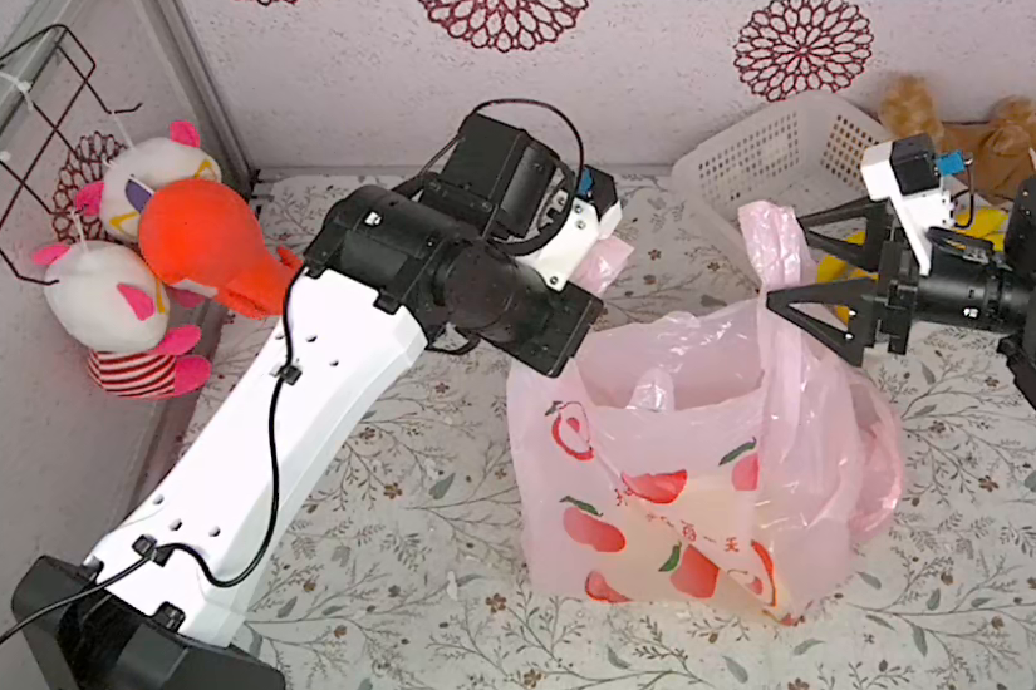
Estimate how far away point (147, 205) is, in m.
0.886
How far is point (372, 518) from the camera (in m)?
0.933
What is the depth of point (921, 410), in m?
1.012
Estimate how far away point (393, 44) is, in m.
1.127
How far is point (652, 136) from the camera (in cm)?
123.5
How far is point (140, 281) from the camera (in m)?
0.864
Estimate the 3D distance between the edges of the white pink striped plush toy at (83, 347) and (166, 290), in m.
0.091
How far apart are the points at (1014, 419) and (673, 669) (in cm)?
45.1
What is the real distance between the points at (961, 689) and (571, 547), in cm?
37.3
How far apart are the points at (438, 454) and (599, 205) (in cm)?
43.2
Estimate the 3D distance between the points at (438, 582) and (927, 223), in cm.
57.0
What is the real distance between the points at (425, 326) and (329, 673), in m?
0.502
